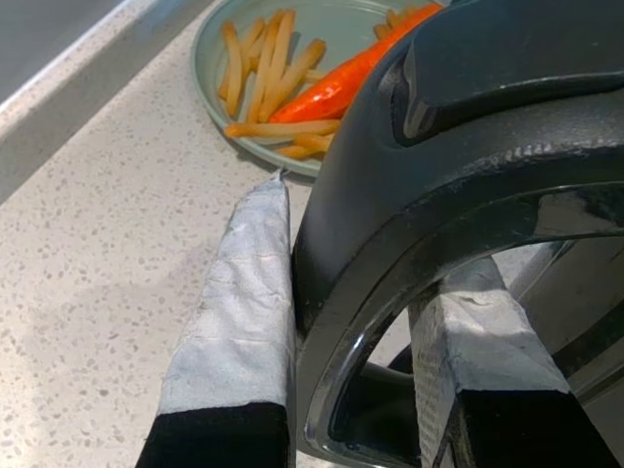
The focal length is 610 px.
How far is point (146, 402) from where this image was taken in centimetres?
29.8

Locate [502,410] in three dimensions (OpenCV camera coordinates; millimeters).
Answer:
(25, 23, 79)

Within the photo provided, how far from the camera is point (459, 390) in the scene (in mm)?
82

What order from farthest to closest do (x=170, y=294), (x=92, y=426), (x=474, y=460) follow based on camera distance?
(x=170, y=294) → (x=92, y=426) → (x=474, y=460)

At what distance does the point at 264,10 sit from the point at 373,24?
82 millimetres

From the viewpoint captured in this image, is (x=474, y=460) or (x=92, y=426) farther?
(x=92, y=426)

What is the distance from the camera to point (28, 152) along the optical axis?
35.9 cm

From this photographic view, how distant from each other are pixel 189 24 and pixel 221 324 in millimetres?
416

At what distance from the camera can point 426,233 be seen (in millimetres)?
87

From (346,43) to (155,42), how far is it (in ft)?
0.45

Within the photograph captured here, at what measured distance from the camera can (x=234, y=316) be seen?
9.5cm

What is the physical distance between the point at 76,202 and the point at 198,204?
74mm

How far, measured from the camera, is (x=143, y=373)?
30.6 centimetres

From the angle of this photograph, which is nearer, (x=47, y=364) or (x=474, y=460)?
(x=474, y=460)

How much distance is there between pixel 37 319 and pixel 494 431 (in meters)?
0.29

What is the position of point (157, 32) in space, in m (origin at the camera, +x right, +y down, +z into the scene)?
(-0.110, -0.144, 0.429)

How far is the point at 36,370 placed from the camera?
30.2 centimetres

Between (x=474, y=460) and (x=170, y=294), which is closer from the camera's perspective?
(x=474, y=460)

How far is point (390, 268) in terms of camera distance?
9.5cm

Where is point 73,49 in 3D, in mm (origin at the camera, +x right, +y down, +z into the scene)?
(-150, -115, 375)

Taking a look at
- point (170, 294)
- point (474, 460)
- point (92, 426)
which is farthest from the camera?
point (170, 294)

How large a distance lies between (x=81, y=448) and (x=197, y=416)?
238 mm

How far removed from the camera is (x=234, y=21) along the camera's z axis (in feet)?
1.46
